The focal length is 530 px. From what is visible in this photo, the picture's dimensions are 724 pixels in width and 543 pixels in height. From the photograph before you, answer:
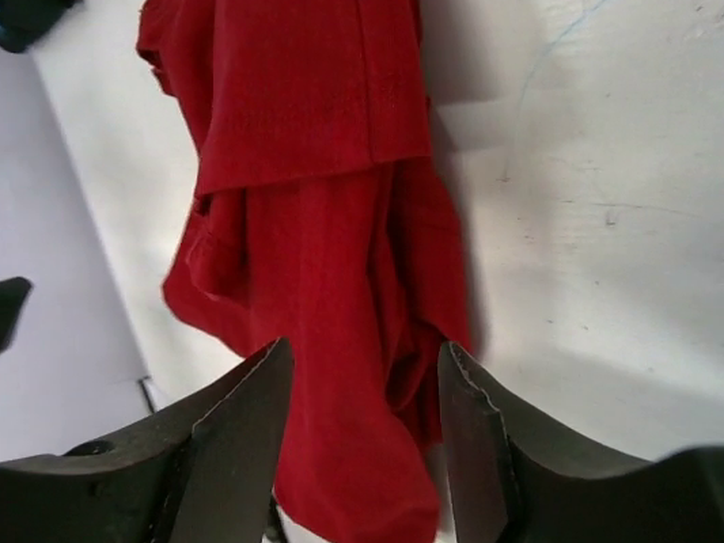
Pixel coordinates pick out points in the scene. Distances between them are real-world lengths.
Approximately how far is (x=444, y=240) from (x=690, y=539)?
0.17 m

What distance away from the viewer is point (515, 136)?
0.17 meters

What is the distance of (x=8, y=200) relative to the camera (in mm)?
726

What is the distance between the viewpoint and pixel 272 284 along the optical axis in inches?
8.29

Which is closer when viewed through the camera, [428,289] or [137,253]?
[428,289]

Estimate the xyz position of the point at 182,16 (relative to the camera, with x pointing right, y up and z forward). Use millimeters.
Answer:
(-78, 111, 238)

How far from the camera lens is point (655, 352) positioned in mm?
158

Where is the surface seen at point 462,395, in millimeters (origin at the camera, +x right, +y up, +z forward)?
(20, -25, 103)

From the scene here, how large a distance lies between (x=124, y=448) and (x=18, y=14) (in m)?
0.62

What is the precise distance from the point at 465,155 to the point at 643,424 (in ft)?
0.36

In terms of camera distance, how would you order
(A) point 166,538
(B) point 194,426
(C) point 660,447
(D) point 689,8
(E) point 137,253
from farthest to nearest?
(E) point 137,253, (C) point 660,447, (D) point 689,8, (B) point 194,426, (A) point 166,538

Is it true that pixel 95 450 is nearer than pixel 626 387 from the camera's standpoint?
Yes

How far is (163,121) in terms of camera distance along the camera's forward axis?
0.41 metres

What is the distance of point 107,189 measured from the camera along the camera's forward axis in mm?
605

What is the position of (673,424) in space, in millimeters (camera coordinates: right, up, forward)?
(98, -48, 161)

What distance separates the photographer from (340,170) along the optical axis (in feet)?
0.55

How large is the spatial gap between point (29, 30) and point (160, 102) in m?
0.28

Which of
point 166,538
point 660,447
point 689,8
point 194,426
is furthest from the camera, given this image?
point 660,447

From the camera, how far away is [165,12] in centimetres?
26.3

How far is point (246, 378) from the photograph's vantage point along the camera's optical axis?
0.11 m

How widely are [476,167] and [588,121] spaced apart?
46 mm
